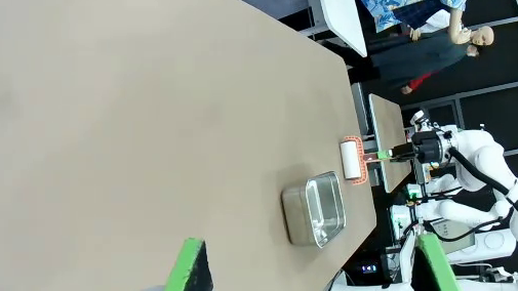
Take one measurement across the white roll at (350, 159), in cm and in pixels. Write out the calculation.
Real span ≈ 10.5 cm
Edge pixels: (348, 141), (354, 178)
Apparent span = sqrt((354 - 348)^2 + (178 - 141)^2) = 37 px
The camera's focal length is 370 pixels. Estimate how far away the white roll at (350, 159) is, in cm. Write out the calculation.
Distance from the camera = focal length * real span / apparent span = 370 * 10.5 / 37 = 105.0 cm
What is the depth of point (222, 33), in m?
0.578
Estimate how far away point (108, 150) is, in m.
0.338
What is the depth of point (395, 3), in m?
1.930
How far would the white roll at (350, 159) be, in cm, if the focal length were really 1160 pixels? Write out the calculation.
Distance from the camera = focal length * real span / apparent span = 1160 * 10.5 / 37 = 329.2 cm
